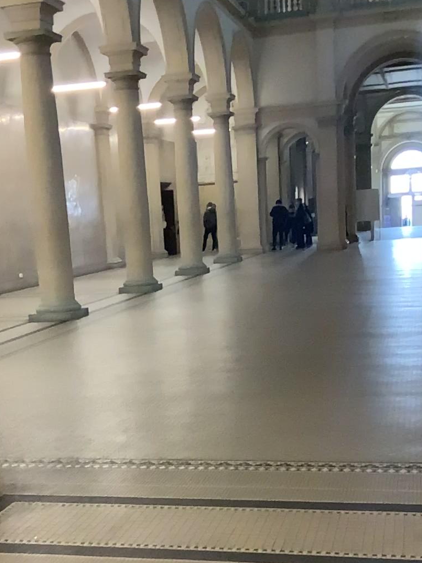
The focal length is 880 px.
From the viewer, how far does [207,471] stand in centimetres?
491

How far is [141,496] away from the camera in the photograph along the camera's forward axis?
4656 millimetres

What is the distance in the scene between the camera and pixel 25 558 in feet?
12.9

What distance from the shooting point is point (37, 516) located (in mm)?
4446
